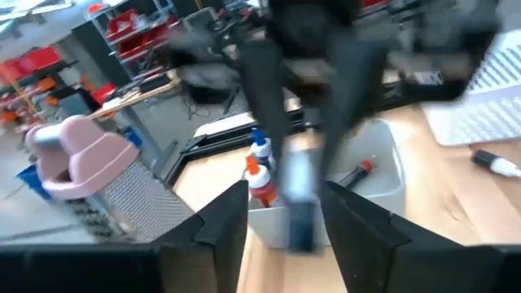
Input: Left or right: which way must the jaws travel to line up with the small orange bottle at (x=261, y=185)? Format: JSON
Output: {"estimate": "left"}
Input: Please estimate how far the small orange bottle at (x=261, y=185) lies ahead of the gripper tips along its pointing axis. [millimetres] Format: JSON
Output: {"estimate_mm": 182}
